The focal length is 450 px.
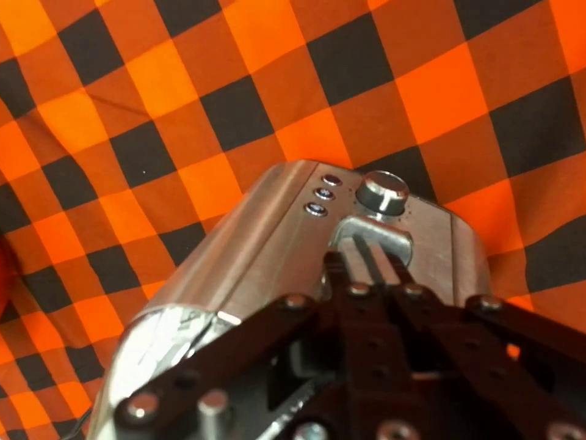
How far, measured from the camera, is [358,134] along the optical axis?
0.289 meters

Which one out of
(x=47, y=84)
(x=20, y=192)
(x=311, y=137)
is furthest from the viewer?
(x=20, y=192)

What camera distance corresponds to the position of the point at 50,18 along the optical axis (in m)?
0.319

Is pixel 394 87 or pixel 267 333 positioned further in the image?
pixel 394 87

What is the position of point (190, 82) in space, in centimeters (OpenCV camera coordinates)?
(-7.1, -9.5, 30.7)

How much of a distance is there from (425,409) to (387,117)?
0.226m

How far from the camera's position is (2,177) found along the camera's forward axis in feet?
1.259

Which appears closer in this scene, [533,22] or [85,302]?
[533,22]

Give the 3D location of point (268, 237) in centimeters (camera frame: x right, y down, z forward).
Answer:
(-1.0, 0.7, 18.9)

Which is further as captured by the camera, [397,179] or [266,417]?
[397,179]

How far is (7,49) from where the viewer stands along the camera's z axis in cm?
33.7

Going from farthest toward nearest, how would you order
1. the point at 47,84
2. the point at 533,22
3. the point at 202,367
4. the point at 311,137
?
the point at 47,84 → the point at 311,137 → the point at 533,22 → the point at 202,367

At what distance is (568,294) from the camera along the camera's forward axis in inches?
11.40

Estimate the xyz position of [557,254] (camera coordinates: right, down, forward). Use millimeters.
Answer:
(163, 21, 283)

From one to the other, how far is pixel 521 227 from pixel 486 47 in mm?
110

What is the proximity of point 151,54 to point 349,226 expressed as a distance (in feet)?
0.656

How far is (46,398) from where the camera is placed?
18.89 inches

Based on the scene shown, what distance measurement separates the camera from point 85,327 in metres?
0.419

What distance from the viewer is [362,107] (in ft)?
0.929

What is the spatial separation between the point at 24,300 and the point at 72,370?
0.086 metres

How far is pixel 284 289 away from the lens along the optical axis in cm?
16.1

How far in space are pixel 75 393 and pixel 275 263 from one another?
0.402 meters

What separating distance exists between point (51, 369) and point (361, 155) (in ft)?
1.294
